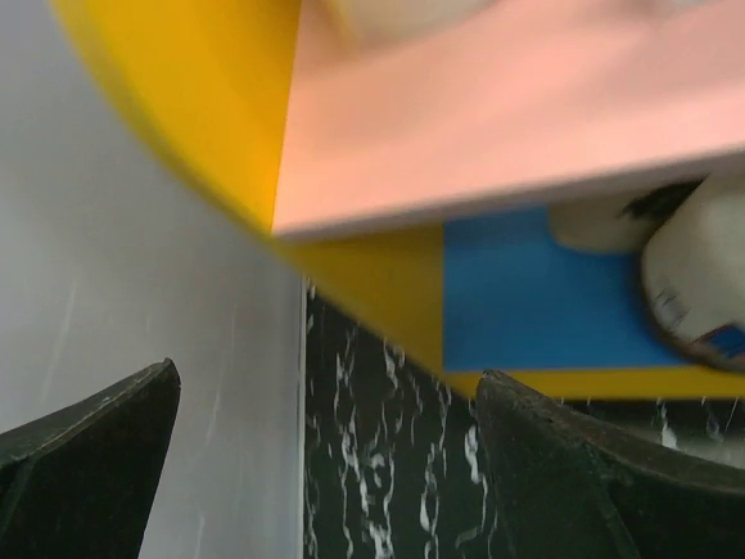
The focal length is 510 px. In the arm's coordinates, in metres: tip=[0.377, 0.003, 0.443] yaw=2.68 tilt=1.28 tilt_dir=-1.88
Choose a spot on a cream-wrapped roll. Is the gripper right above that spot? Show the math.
Cream-wrapped roll: at (696, 257)
Spot straight below the gripper: (359, 394)
Error right in the image: about 0.134 m
Error up in the image: about 0.085 m
Image right, in the arm's axes = (cos(yaw), sin(yaw)) = (cos(2.68), sin(2.68)) = (-0.895, 0.445)
Image up, in the arm's axes = (-sin(yaw), cos(yaw)) = (-0.445, -0.895)
Move = error right * image right + error up * image up = 0.134 * (-0.895, 0.445) + 0.085 * (-0.445, -0.895) = (-0.158, -0.016) m
Target = tip + move = (0.377, 0.003) + (-0.158, -0.016) = (0.219, -0.013) m
Length of the move = sqrt((-0.158)^2 + (-0.016)^2) = 0.159 m
Lined up (within 0.02 m)? 0.159 >= 0.02, so no
